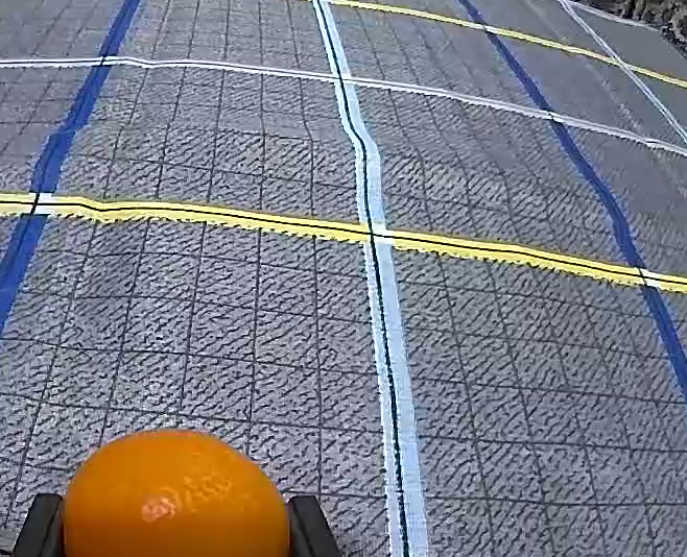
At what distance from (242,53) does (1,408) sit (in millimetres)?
203

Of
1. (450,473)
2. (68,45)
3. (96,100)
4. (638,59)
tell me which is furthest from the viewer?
(638,59)

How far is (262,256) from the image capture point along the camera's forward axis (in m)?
0.181

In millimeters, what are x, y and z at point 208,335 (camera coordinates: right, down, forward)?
(-33, 14, 156)

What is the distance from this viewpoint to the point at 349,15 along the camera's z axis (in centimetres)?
33.9

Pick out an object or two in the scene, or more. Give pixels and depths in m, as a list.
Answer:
- blue checked tablecloth [208, 270]: 0.173 m
- small orange fruit [176, 526]: 0.090 m

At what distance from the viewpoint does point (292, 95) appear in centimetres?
25.5

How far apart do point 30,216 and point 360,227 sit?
10.1 centimetres

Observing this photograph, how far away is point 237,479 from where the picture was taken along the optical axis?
0.323 ft

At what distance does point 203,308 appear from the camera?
0.162 m

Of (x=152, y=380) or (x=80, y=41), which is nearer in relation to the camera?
(x=152, y=380)

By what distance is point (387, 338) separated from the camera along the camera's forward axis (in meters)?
0.168

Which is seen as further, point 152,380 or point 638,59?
point 638,59

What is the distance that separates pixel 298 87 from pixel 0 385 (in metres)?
0.178

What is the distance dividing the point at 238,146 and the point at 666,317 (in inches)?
6.32

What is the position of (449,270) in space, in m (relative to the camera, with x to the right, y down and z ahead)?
(0.032, -0.003, 0.193)

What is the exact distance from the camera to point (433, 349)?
16.9cm

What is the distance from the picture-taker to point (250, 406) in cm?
14.4
